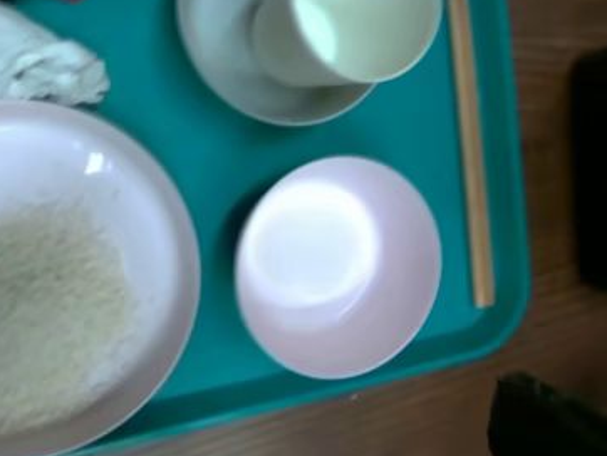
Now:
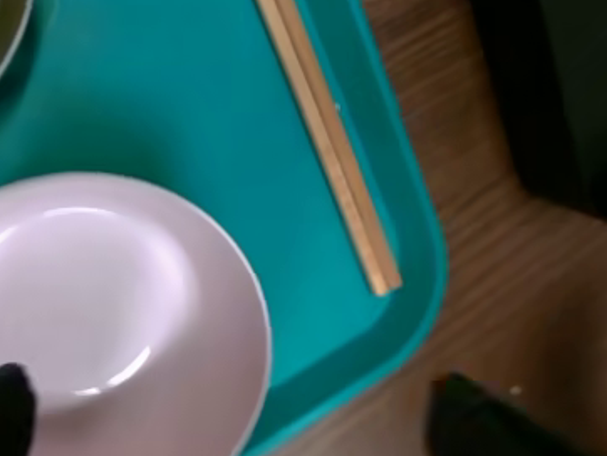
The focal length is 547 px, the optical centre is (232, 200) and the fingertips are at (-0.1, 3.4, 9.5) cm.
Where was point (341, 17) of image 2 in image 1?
[504, 132]
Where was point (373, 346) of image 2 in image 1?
[464, 339]
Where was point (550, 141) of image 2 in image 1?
out of view
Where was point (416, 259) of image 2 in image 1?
[508, 291]
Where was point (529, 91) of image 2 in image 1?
[601, 210]
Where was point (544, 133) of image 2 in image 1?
[606, 238]
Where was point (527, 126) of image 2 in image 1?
[595, 232]
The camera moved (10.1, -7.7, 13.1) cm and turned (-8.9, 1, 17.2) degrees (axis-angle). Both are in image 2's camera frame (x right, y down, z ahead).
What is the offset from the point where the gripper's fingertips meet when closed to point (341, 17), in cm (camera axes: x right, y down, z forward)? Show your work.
In image 1: (504, 132)
Lens distortion: small
Without the rotation = (504, 132) rotated by (8.9, -1, -17.2) degrees = (458, -35)
Disparity in x = 458 - 341 = 117 px
Pixels from centre = 458 - 232 = 226 px
Depth = (focal length * move right - pixels from centre * move ahead) / disparity = (547 * 10.1 - 226 * 13.1) / 117 = (5524.7 - 2960.6) / 117 = 2564.1 / 117 = 21.9 cm
Right of the camera = (x - centre x) * depth / focal length = (341 - 232) * 21.9 / 547 = 4.4 cm
Down from the camera = (y - centre y) * depth / focal length = (17 - 200) * 21.9 / 547 = -7.3 cm
Offset = (right, down, depth) - fingertips = (4.4, -7.3, 21.9) - (-0.1, 3.4, 9.5) = (4.5, -10.7, 12.4) cm
Between the fingers? no
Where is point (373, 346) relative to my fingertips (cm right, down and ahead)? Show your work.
In image 1: (464, 339)
Lens distortion: small
Without the rotation = (464, 339) rotated by (8.9, -1, -17.2) degrees = (467, 181)
Disparity in y = 181 - 346 = -165 px
Pixels from centre = 181 - 200 = -19 px
Depth = (focal length * move down - pixels from centre * move ahead) / disparity = (547 * (-7.7) - (-19) * 13.1) / (-165) = (-4211.9 - (-248.9)) / (-165) = -3963 / (-165) = 24.0 cm
Right of the camera = (x - centre x) * depth / focal length = (373 - 232) * 24.0 / 547 = 6.2 cm
Down from the camera = (y - centre y) * depth / focal length = (346 - 200) * 24.0 / 547 = 6.4 cm
Offset = (right, down, depth) - fingertips = (6.2, 6.4, 24.0) - (-0.1, 3.4, 9.5) = (6.3, 3.0, 14.5) cm
Between the fingers? no
